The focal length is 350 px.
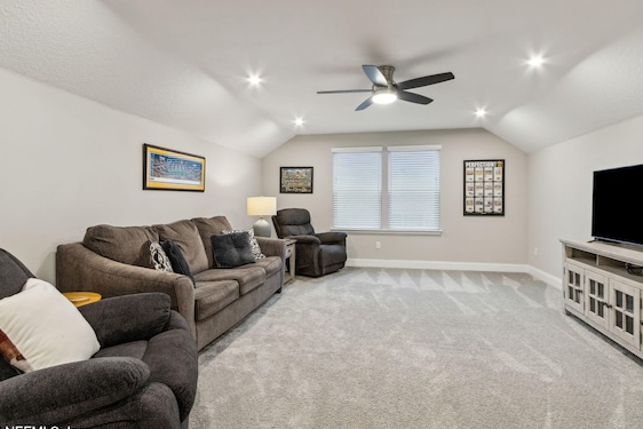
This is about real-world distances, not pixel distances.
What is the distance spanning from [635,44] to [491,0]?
1.21 meters

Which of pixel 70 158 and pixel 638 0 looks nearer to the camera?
pixel 638 0

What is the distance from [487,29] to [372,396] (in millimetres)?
2741

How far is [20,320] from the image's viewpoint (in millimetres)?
1429

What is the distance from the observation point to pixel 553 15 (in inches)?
92.5

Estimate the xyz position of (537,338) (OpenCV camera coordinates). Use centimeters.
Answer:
(193, 110, 313)

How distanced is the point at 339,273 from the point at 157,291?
3.66 m

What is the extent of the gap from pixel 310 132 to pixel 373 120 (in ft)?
4.41

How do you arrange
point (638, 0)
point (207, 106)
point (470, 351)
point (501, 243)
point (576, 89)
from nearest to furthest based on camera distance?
point (638, 0)
point (470, 351)
point (576, 89)
point (207, 106)
point (501, 243)

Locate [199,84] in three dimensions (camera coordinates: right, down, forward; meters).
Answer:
(-1.25, -1.34, 3.61)

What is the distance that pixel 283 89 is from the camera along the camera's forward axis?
410cm

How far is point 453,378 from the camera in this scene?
8.04ft

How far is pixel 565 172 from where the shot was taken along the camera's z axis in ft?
15.3

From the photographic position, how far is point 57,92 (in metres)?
2.76

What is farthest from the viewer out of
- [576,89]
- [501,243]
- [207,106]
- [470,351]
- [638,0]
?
[501,243]

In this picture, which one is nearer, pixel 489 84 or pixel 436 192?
pixel 489 84

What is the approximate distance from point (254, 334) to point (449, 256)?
4.17 m

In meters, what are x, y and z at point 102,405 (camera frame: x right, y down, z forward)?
(-0.71, 0.62, 1.15)

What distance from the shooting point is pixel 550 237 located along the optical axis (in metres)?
5.12

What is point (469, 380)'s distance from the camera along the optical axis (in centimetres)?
241

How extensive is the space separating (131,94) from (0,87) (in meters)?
0.99

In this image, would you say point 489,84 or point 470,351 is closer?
point 470,351

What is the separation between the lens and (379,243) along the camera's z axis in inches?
256
